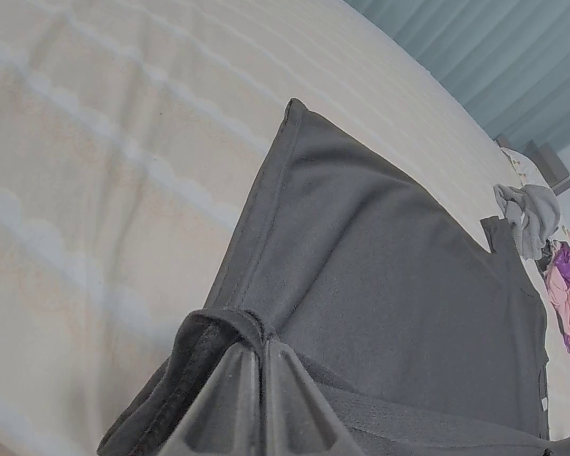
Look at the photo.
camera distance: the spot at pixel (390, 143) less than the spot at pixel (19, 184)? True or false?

false

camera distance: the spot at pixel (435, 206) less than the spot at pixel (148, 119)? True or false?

false

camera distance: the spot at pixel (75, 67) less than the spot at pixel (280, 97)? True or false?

true

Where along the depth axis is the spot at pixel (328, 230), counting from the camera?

0.199 m

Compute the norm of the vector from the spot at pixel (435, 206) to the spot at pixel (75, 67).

0.391 m

